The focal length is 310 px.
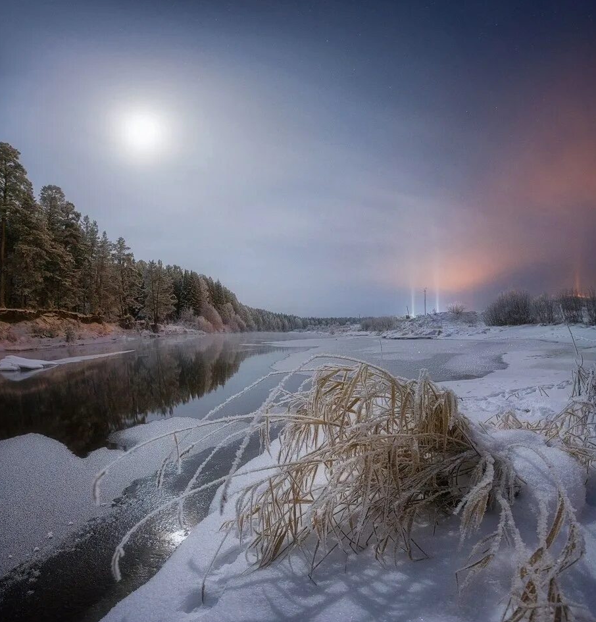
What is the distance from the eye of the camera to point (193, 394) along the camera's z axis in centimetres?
616

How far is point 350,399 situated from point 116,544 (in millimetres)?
1761

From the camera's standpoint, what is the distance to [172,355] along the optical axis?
46.3 feet

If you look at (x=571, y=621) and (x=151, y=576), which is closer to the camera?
(x=571, y=621)

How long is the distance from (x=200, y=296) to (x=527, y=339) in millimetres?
43458

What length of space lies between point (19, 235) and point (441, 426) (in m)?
28.7

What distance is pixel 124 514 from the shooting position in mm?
2239

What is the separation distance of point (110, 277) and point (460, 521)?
37221 mm

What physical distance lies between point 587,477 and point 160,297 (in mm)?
44493

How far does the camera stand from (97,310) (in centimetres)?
3095

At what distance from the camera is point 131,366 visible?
406 inches

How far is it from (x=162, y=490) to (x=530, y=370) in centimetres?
695

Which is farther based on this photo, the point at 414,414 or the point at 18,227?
the point at 18,227

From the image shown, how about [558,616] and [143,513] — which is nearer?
[558,616]

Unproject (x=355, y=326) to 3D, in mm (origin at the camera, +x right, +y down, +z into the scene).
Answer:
(10873, 2989, 59239)

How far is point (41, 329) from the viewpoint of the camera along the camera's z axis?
737 inches

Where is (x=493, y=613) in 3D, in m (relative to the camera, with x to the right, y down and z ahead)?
(0.51, 0.79, 0.80)

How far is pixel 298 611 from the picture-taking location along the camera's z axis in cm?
94

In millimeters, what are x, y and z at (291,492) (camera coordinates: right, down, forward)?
(-34, 857, 1466)

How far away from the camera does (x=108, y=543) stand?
1.93m

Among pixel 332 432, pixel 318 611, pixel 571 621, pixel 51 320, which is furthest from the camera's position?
pixel 51 320

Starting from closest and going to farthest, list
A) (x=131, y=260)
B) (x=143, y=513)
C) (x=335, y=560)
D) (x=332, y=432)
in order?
(x=335, y=560) < (x=332, y=432) < (x=143, y=513) < (x=131, y=260)

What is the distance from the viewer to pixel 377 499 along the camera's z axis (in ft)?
4.13
